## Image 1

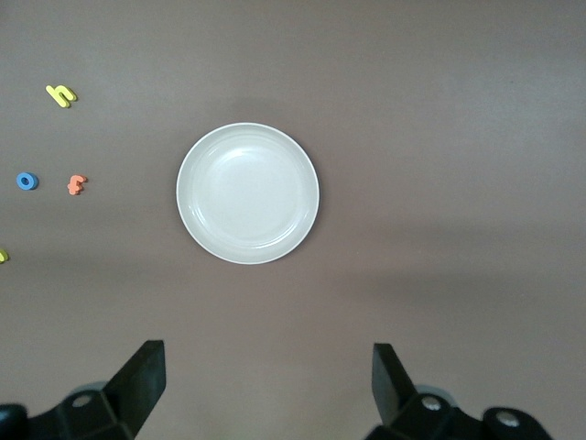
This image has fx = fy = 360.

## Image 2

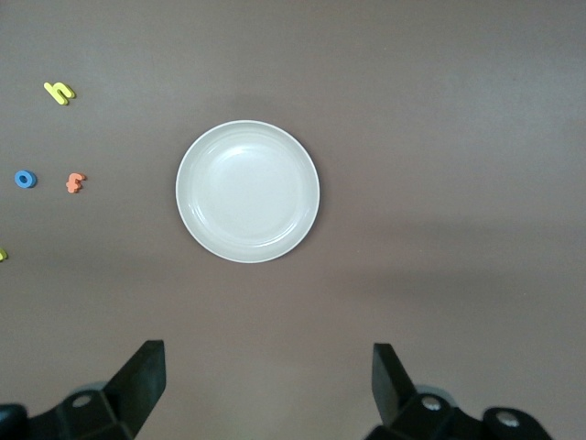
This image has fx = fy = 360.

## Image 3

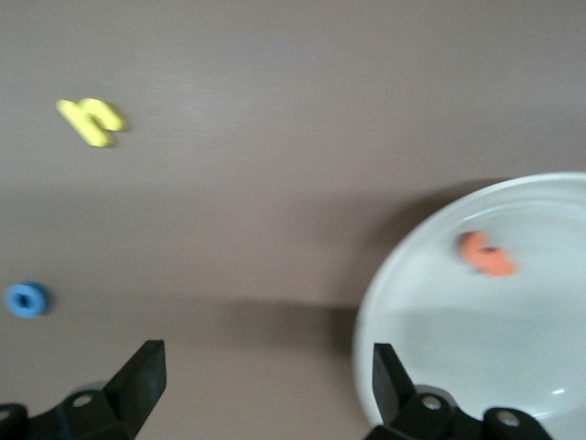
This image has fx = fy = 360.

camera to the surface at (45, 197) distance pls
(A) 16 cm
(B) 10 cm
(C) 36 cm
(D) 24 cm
D
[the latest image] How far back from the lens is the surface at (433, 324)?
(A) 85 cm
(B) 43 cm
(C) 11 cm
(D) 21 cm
D
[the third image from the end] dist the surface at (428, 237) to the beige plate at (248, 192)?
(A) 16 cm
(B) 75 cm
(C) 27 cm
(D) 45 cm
C
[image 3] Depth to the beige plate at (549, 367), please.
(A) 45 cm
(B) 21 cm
B
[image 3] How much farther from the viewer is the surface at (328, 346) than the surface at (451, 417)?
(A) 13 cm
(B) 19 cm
A
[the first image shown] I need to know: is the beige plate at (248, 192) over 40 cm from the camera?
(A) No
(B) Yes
B
